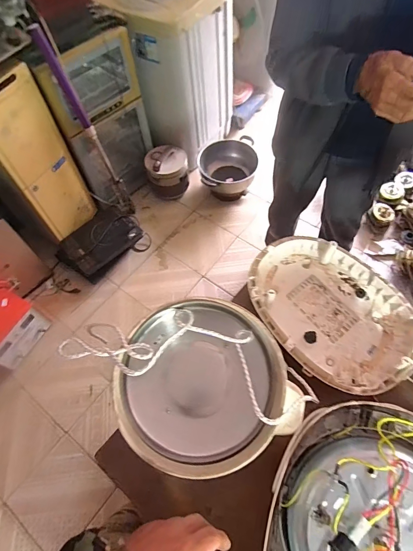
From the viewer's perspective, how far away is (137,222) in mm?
1696

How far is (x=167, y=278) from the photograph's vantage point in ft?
5.278

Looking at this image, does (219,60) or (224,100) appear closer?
(219,60)

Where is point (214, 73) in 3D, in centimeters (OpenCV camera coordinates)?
(3.9, -96.8, 160.3)

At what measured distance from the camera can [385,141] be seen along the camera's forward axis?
0.828m

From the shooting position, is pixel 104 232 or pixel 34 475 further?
pixel 104 232

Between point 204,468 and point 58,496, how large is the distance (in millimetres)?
1069

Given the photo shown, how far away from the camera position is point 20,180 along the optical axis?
1260mm

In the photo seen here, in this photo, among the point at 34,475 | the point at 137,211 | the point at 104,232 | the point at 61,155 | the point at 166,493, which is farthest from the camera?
the point at 137,211

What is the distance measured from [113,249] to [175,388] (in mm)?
1154

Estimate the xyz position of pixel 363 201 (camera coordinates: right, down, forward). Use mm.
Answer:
(477, -226, 1017)

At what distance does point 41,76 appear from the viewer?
3.867 ft

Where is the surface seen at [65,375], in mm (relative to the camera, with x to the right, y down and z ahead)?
(-581, 413, 1382)

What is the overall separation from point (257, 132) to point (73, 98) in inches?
43.53

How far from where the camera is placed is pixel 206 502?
22.04 inches

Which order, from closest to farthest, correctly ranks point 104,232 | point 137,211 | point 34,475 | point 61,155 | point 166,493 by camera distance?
point 166,493, point 34,475, point 61,155, point 104,232, point 137,211

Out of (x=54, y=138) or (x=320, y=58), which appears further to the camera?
(x=54, y=138)

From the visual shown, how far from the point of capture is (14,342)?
4.335ft

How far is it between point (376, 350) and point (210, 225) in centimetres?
122.1

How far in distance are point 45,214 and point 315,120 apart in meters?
1.126

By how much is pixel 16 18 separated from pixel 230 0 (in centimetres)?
90.9

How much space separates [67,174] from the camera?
1444mm

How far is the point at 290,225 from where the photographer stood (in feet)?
4.290
